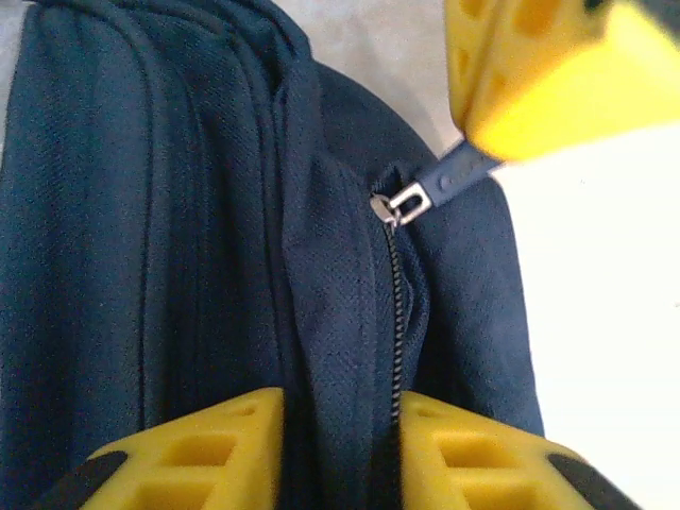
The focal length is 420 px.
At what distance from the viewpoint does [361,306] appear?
81mm

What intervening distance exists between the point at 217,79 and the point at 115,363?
0.077 m

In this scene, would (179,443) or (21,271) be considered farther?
(21,271)

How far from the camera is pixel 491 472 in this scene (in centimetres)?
6.0

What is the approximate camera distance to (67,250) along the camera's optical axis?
103 mm

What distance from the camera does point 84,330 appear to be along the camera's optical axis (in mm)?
98

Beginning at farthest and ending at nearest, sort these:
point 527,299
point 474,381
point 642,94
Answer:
point 527,299
point 474,381
point 642,94

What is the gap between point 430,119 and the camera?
0.551 feet

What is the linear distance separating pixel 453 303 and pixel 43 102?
0.116m

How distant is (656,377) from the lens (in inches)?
5.60

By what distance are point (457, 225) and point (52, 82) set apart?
112mm

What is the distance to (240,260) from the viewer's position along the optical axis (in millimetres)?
103

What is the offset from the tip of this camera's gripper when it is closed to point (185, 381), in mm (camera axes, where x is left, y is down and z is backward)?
(35, -5, -4)

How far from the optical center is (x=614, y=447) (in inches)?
5.53

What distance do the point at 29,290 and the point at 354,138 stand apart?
92 mm

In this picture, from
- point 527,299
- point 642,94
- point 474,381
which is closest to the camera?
point 642,94

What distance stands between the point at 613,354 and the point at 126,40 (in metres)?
0.182

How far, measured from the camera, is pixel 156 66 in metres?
0.107

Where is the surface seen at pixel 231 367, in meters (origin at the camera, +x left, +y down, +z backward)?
(0.024, 0.026, -0.099)

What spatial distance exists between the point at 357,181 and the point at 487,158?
0.097ft

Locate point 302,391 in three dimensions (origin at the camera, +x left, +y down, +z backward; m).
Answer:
(0.007, 0.029, -0.092)

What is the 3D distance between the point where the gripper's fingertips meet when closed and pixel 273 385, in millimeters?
15

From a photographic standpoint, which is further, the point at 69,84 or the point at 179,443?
the point at 69,84

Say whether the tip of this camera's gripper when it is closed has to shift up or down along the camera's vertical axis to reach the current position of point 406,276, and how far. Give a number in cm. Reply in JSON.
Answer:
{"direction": "up", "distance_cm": 3.0}

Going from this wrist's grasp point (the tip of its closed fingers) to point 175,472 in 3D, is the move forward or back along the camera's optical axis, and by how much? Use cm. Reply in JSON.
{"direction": "back", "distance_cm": 3.4}

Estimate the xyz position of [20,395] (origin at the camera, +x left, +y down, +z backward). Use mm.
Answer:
(73, 32, -96)

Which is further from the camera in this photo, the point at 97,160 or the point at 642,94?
the point at 97,160
